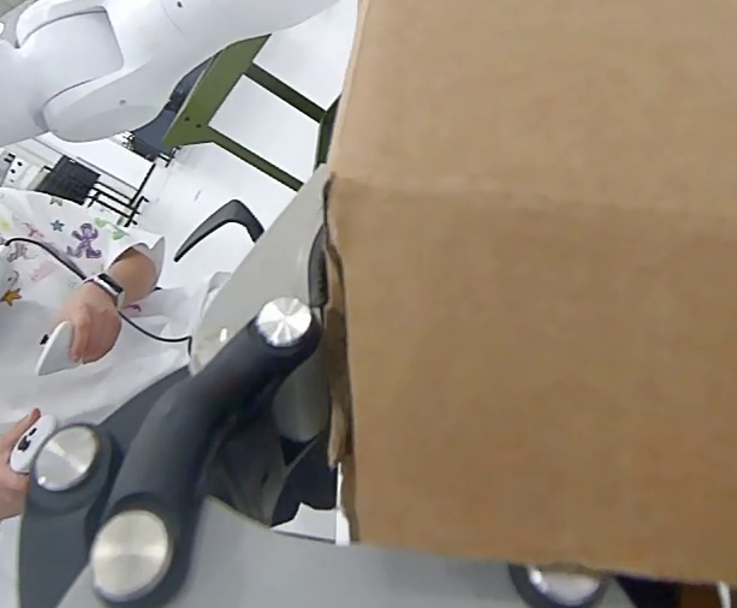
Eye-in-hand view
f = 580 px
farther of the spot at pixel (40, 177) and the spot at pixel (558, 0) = spot at pixel (40, 177)
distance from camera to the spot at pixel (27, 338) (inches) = 32.1
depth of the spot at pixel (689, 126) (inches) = 3.0
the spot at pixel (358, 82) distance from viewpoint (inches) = 3.1
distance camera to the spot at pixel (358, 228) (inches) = 2.6
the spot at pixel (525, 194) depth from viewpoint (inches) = 2.5
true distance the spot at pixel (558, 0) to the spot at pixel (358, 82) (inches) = 2.0
